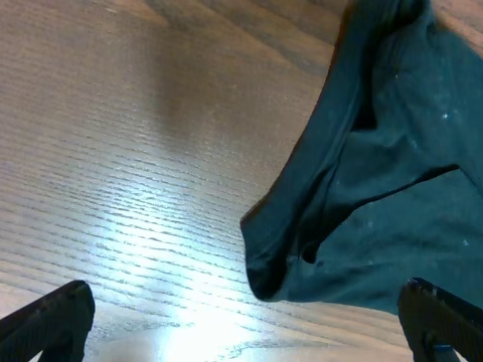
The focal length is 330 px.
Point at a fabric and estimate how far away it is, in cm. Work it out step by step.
Pixel: (418, 192)
Opposite edges: (401, 286), (438, 26)
Size in the image = √((438 − 401)² + (286 − 26)²) = 263 px
Real size ≈ 17.9 cm
Distance from the camera = focal length × real size / size in the image = 330 × 17.9 / 263 = 22.5 cm
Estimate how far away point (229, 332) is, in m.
0.232
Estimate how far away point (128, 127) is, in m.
0.193
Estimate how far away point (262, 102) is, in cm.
19.9
